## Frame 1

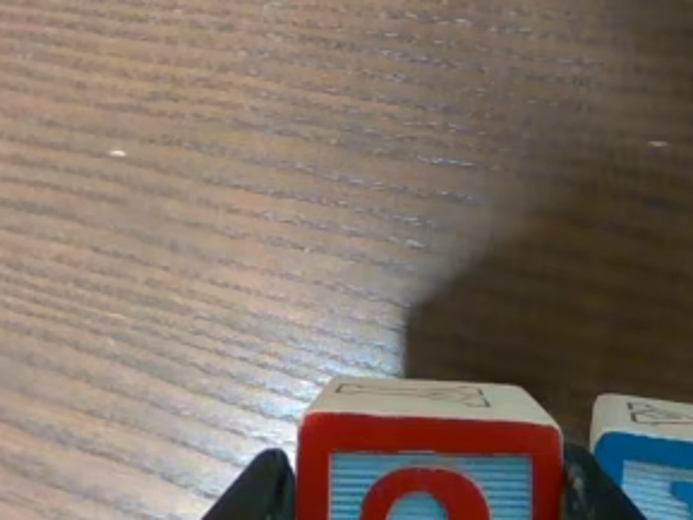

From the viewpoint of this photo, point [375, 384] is 12 cm away.
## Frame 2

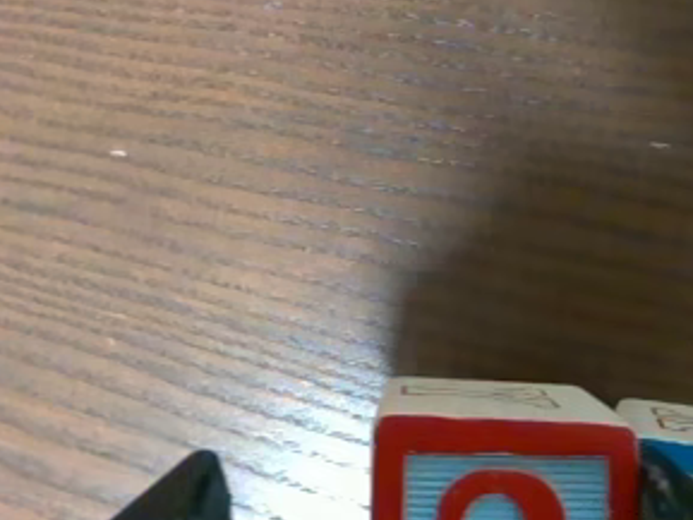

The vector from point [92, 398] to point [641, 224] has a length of 11 cm.
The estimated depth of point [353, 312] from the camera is 14 cm.
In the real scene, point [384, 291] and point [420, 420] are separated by 5 cm, point to point.
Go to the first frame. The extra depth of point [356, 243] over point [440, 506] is 5 cm.
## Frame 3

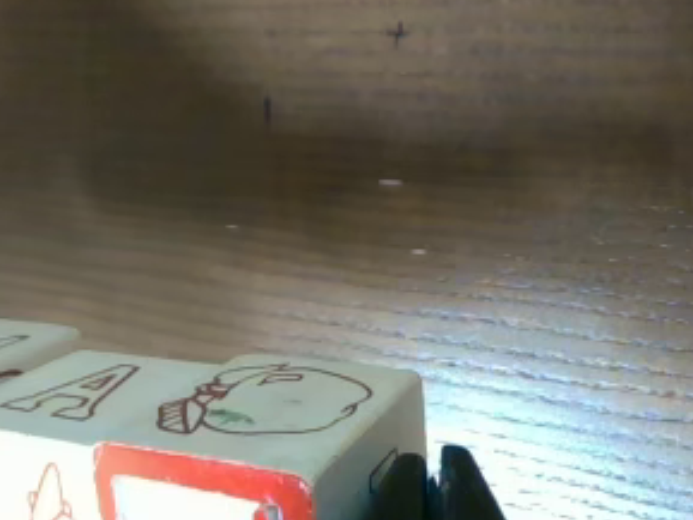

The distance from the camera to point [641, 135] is 16 cm.
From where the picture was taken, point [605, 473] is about 17 cm away.
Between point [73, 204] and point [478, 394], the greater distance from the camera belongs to point [73, 204].
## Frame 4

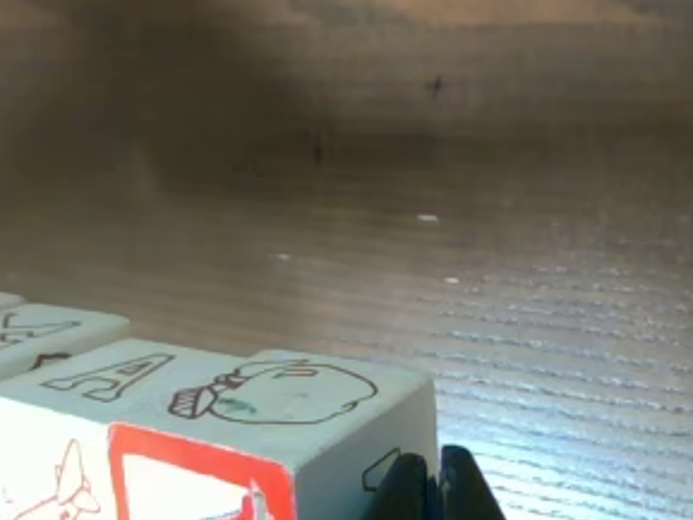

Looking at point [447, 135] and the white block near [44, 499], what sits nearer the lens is the white block near [44, 499].
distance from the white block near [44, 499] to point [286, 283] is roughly 12 cm
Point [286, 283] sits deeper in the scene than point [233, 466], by 13 cm.
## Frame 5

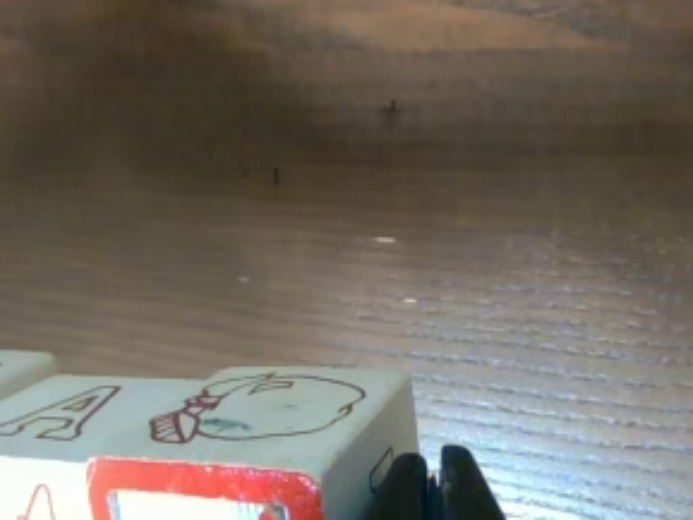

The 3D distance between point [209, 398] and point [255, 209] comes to 12 cm.
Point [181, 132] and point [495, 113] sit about 9 cm from each other.
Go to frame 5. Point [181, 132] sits 24 cm from the camera.
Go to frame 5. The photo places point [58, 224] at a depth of 25 cm.
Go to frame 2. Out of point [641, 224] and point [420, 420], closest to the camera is point [420, 420].
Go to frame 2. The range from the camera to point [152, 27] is 15 cm.
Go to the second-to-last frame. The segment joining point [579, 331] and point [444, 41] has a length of 8 cm.
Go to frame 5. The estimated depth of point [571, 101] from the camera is 19 cm.
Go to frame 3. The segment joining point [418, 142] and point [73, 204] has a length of 10 cm.
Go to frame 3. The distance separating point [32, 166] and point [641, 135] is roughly 16 cm.
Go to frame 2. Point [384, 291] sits 14 cm from the camera.
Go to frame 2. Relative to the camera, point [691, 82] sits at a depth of 12 cm.
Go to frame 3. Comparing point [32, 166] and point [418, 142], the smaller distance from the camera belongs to point [418, 142].
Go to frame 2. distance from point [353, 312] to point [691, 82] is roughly 7 cm
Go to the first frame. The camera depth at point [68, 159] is 16 cm.
